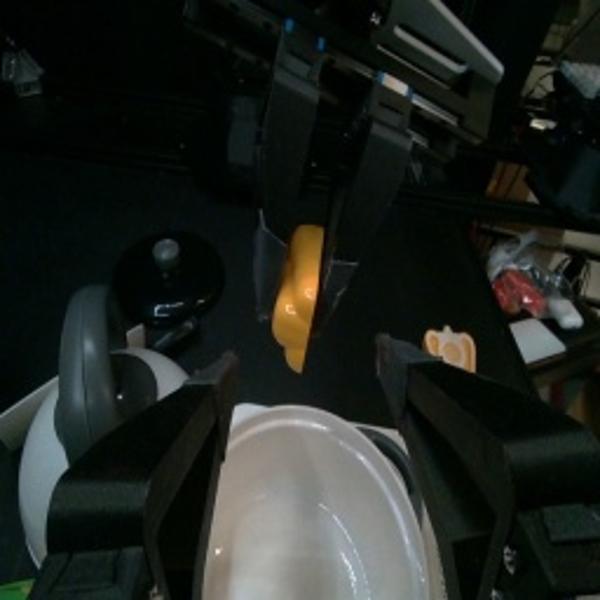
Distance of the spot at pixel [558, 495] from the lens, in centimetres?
It's 7.2 cm away.
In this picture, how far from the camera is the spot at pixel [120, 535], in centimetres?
Roughly 6.8 cm from the viewpoint.
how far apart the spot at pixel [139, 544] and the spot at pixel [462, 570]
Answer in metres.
They're about 0.082 m apart.
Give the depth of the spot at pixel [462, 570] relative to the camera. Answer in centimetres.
The spot at pixel [462, 570] sits about 9.8 cm away.
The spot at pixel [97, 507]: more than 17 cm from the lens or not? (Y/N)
N.
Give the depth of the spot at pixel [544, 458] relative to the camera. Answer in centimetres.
Maybe 7.2 cm.
